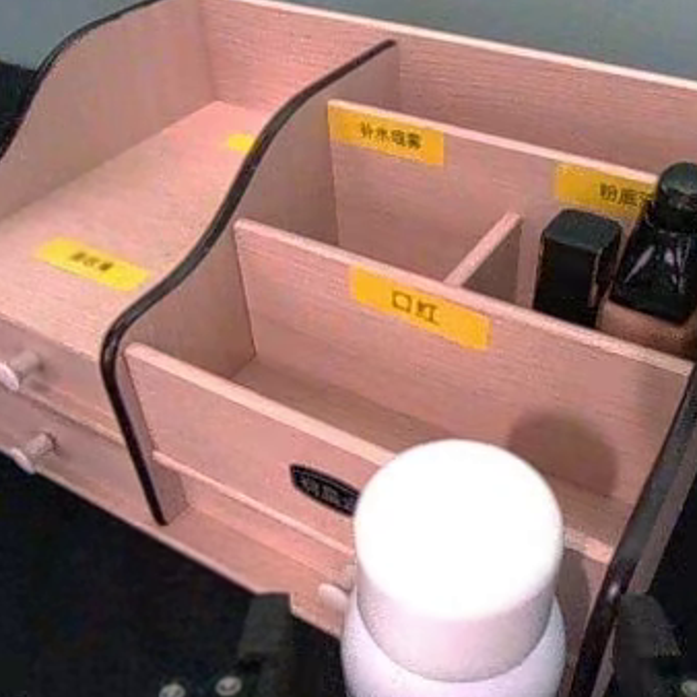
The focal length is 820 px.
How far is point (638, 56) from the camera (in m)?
0.412
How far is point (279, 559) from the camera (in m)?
0.291
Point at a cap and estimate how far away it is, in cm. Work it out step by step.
Position in the image: (456, 524)
Endpoints: (458, 440), (458, 679)
Size in pixels = 679 - 440 = 239 px
Actual size ≈ 4.0 cm
Depth = focal length * actual size / size in pixels = 820 * 4.0 / 239 = 13.7 cm
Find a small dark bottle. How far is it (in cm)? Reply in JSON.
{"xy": [662, 277], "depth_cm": 22.8}
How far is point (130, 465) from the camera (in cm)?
29.4
